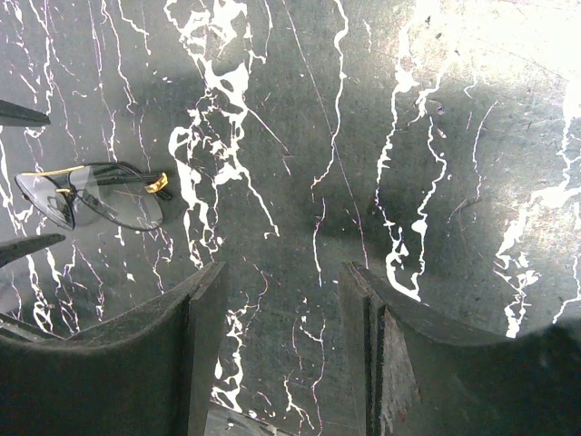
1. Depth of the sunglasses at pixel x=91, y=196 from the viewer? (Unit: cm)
Around 27.0 centimeters.
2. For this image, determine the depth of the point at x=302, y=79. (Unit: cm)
Around 17.8 centimeters.
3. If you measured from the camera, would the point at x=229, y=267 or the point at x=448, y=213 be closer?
The point at x=448, y=213.
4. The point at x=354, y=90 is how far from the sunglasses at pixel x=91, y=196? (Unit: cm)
Around 21.2 centimeters.
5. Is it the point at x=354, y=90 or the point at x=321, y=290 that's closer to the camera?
The point at x=354, y=90.
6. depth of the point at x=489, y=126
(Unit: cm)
Around 15.3 centimeters.
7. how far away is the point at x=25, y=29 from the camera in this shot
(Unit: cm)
Around 24.2 centimeters.
